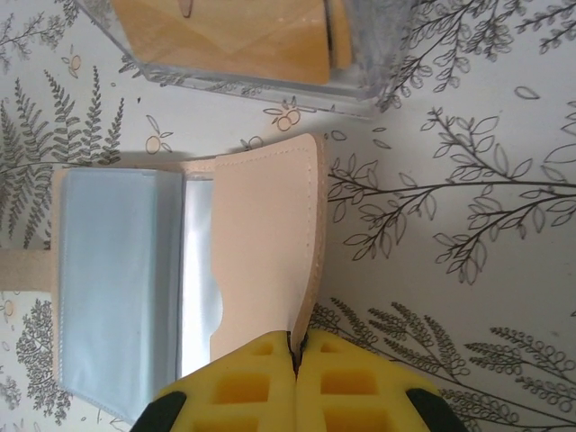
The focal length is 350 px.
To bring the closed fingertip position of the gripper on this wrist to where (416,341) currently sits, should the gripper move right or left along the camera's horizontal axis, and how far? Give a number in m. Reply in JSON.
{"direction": "right", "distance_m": 0.034}

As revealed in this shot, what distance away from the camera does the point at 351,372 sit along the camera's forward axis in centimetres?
7.0

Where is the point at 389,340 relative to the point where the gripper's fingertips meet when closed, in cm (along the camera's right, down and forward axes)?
(2.8, 0.1, 0.9)

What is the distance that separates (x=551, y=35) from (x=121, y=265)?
15.0 centimetres

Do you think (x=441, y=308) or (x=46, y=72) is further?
(x=46, y=72)

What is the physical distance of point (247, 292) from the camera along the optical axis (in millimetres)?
111

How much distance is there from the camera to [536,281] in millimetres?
86

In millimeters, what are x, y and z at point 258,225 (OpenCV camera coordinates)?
(-10, 3, 109)

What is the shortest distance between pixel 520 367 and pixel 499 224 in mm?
36

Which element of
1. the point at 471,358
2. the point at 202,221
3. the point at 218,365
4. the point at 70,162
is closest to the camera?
the point at 218,365

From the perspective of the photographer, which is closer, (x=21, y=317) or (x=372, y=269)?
(x=372, y=269)

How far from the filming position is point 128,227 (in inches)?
5.13

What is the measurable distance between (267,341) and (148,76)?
12.4 cm

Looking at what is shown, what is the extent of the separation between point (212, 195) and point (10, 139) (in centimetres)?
16.2

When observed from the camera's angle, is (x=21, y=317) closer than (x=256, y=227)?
No

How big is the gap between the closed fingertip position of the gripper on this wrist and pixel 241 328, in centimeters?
2.6

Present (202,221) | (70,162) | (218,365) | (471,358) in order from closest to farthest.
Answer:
(218,365) → (471,358) → (202,221) → (70,162)

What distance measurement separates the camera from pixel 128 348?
129 mm

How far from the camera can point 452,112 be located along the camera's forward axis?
0.10 metres

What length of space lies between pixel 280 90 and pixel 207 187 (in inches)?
1.69

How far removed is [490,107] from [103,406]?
170 millimetres

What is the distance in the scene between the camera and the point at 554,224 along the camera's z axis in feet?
0.28

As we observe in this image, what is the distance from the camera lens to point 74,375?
146mm

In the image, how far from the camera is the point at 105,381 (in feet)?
0.45

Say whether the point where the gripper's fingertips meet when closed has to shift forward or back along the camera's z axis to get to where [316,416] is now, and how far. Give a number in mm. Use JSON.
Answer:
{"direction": "back", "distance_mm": 38}

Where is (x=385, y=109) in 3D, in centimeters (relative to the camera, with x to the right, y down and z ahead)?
(2.8, -3.1, 10.3)

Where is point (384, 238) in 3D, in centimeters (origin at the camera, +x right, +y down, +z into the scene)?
(2.8, 0.7, 10.3)
